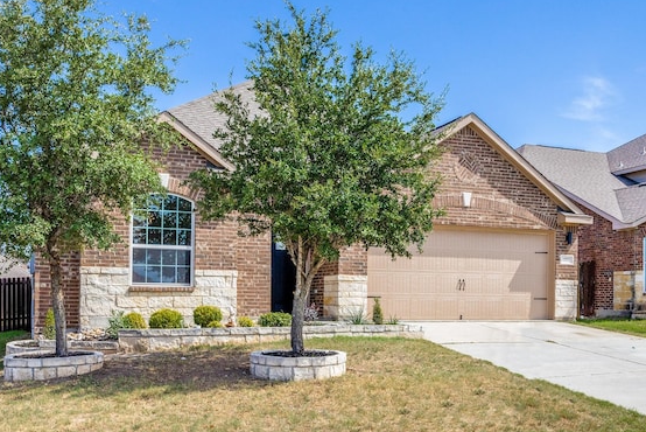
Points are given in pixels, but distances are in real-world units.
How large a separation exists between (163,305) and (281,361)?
5095mm

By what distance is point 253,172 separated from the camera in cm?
1057

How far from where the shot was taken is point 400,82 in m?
10.6

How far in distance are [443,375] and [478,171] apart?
857 cm

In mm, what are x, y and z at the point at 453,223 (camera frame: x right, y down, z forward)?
(3316, 193, 17357)

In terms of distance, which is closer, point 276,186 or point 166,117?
point 276,186

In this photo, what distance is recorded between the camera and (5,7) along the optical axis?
10230 mm

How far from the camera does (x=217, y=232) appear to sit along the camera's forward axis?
15.0 metres

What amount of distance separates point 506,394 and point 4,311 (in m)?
16.0

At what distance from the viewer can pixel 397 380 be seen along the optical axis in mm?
10058

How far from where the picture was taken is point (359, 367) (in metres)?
11.1

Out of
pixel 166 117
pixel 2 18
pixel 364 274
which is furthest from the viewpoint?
pixel 364 274

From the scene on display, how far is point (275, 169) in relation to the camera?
9793 mm

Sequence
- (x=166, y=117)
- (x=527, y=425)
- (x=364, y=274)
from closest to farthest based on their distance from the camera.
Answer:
(x=527, y=425), (x=166, y=117), (x=364, y=274)

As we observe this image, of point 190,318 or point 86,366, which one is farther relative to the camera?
point 190,318

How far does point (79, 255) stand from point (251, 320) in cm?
382

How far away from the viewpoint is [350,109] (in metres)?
10.2

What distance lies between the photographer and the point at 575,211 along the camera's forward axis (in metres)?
18.7

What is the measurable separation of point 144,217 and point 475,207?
942cm

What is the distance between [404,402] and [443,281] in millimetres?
8719

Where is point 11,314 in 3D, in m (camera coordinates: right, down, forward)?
(-9.28, 2.93, 20.01)

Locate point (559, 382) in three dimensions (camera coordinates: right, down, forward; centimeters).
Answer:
(361, 254, 1044)

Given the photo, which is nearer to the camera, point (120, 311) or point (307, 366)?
point (307, 366)
